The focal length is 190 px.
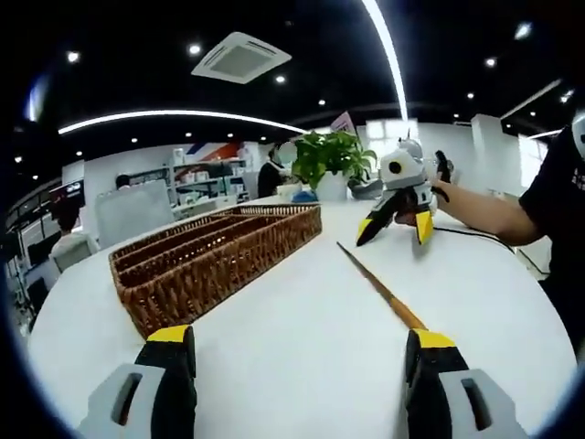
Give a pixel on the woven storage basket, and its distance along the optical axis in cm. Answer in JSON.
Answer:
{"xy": [210, 253], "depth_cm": 16.0}

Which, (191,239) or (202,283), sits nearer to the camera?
(202,283)

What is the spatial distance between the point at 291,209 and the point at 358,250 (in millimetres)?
188

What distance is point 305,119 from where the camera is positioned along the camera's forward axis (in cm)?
387.9

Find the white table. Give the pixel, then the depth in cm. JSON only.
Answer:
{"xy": [274, 320], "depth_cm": 14.1}

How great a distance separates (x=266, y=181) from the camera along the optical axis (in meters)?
1.619

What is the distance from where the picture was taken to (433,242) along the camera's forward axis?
0.821ft

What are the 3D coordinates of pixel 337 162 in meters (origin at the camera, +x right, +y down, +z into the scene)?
(0.137, -0.286, 0.706)

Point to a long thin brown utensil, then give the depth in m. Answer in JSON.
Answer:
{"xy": [376, 285], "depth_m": 0.171}

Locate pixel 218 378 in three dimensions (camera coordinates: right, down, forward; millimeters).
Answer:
(-51, 86, 85)

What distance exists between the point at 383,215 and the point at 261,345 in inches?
10.60

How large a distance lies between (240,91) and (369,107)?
263.1cm

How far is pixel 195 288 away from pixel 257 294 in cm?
6.0

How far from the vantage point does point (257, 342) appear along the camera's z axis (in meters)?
0.117

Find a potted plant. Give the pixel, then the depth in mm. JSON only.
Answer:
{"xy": [331, 160], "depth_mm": 703}

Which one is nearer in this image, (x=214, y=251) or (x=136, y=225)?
(x=214, y=251)

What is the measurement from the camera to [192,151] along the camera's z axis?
3.585 m

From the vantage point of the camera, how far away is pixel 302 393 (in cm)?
7.7

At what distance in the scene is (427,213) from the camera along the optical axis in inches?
8.62

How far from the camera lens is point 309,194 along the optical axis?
0.842 m

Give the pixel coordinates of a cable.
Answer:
(480, 236)
